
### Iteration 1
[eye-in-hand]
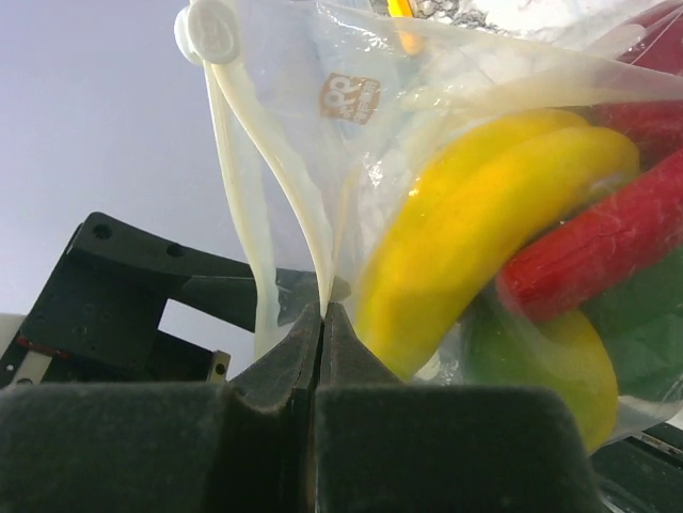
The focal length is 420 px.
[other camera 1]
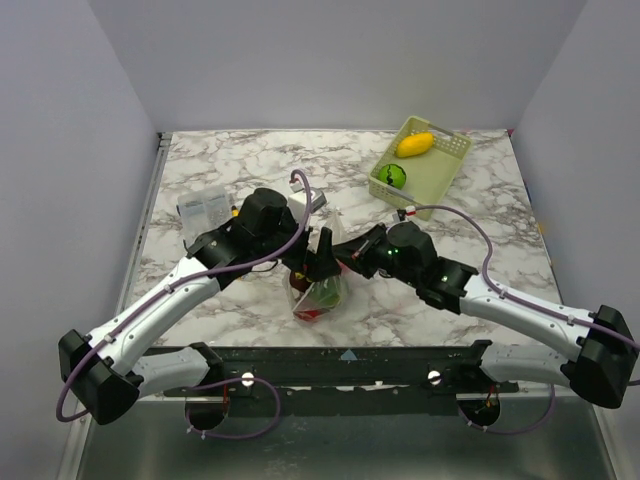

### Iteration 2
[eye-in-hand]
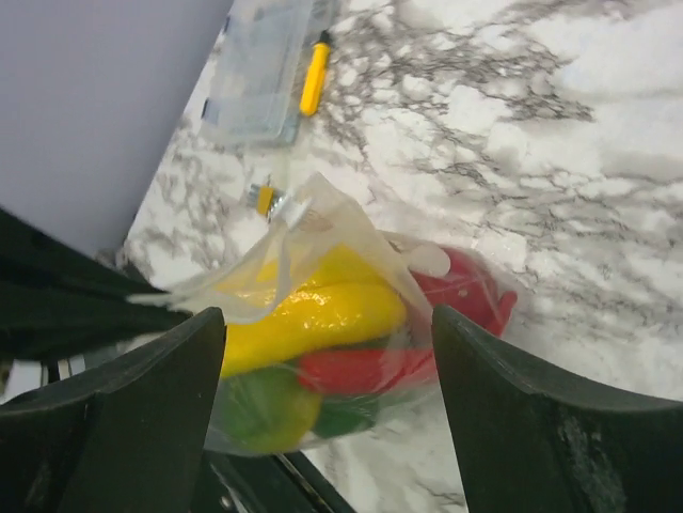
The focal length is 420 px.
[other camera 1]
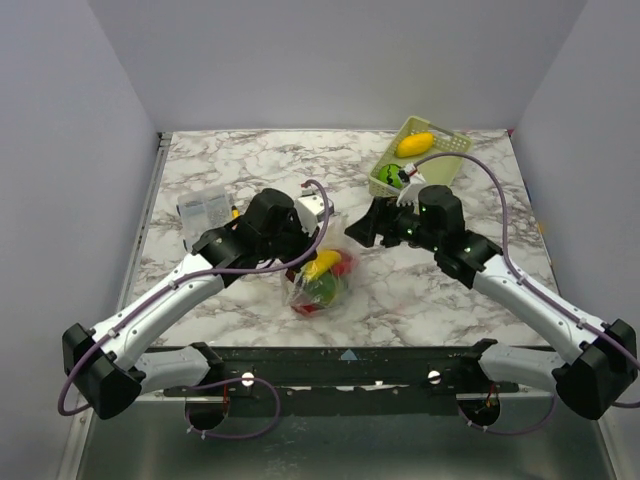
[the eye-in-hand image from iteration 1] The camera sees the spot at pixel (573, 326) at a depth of 6.2 inches.
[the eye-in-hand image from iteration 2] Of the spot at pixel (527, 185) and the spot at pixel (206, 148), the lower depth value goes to the spot at pixel (527, 185).
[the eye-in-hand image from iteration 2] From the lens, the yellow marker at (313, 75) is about 18.8 inches away.
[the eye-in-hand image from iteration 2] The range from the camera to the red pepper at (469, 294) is 11.1 inches.
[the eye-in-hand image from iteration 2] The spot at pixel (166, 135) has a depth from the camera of 27.3 inches.
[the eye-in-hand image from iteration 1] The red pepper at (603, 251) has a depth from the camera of 5.8 inches.
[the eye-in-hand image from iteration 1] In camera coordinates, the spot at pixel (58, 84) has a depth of 23.0 inches.
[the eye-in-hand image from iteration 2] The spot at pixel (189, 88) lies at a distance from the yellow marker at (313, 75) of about 12.3 inches.
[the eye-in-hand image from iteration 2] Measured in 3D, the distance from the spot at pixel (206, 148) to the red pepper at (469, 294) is 17.9 inches.
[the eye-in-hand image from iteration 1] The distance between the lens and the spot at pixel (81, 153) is 23.5 inches.
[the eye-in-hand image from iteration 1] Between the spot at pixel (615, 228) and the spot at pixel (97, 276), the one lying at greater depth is the spot at pixel (97, 276).
